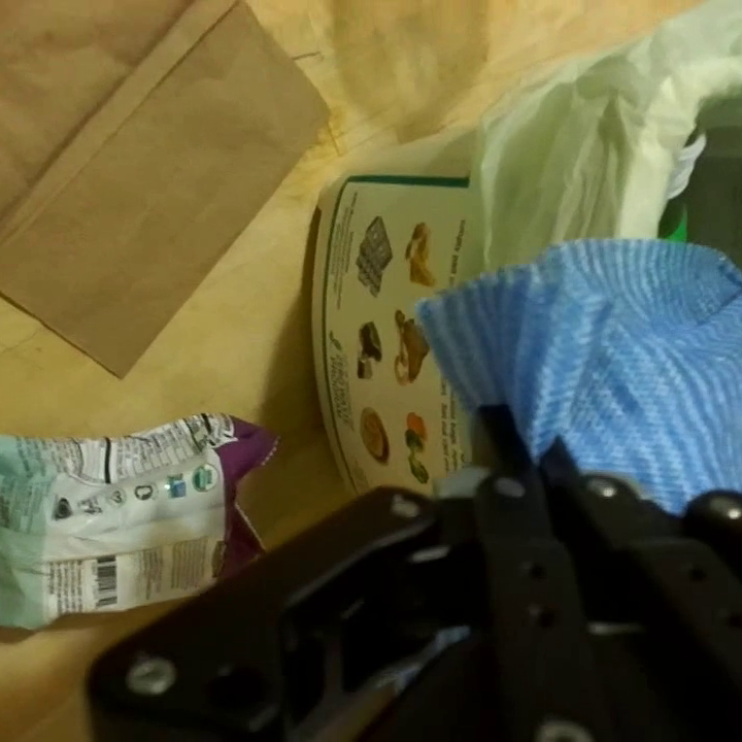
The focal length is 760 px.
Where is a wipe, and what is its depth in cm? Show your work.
Position in the image: (105, 529)
Opposite edges: (105, 438), (122, 609)
Size in pixels = √((122 - 105)² + (609 - 438)²) = 172 px
True size ≈ 7.4 cm
Depth = focal length · true size / size in pixels = 760 · 7.4 / 172 = 32.7 cm
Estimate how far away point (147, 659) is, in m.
0.088
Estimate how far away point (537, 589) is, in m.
0.094
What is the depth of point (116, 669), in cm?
8.6
